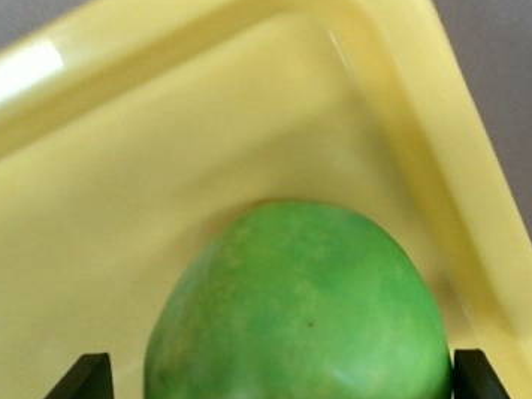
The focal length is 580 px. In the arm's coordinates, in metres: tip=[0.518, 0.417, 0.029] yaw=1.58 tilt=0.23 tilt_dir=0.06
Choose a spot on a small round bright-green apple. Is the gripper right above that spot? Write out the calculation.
Small round bright-green apple: at (299, 357)
Going straight down, the gripper lands at: (283, 362)
Offset right in the image ~ 0.005 m
Offset up in the image ~ 0.027 m
Image right, in the arm's axes = (cos(yaw), sin(yaw)) = (cos(1.58), sin(1.58)) = (-0.009, 1.000)
Image up, in the arm's axes = (-sin(yaw), cos(yaw)) = (-1.000, -0.009)
Move = offset right * image right + offset up * image up = 0.005 * (-0.009, 1.000) + 0.027 * (-1.000, -0.009) = (-0.027, 0.005) m
New position = tip + move = (0.518, 0.417) + (-0.027, 0.005) = (0.491, 0.422) m
Distance to move = sqrt((-0.027)**2 + 0.005**2) = 0.027 m
Lined up (within 0.02 m)? 0.027 >= 0.02, so no
